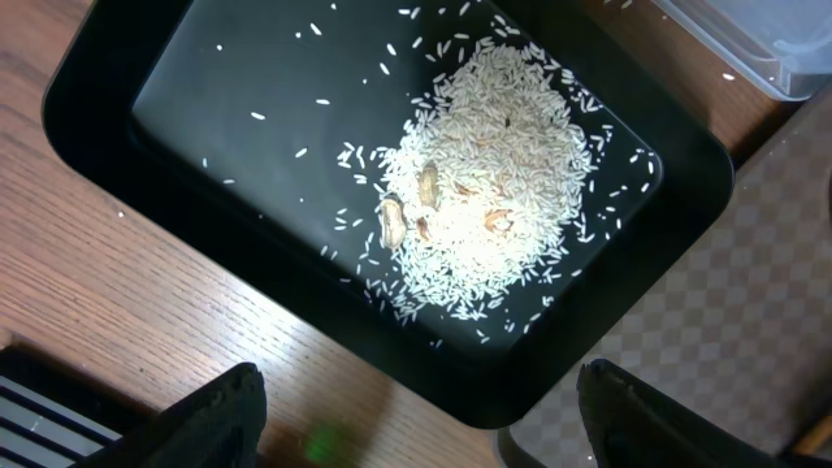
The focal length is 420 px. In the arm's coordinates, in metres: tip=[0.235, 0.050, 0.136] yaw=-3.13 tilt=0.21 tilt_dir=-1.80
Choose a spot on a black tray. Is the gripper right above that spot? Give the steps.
Black tray: pixel (137, 122)
Going straight down, the gripper lands at: (404, 230)
Gap right in the image ≈ -0.138 m
Gap up in the image ≈ 0.057 m
Image right, in the arm's axes = (cos(yaw), sin(yaw)) = (cos(-3.13), sin(-3.13)) = (-1.000, -0.012)
Image up, in the arm's axes = (-sin(yaw), cos(yaw)) = (0.012, -1.000)
Move = gap right × image right + gap up × image up = -0.138 × (-1.000, -0.012) + 0.057 × (0.012, -1.000) = (0.139, -0.055) m
Goal = tip + move = (0.235, 0.050) + (0.139, -0.055) = (0.374, -0.005) m
Distance to move = √(0.139² + (-0.055)²) = 0.149 m
Lined up (within 0.02 m)? 0.149 ≥ 0.02, so no
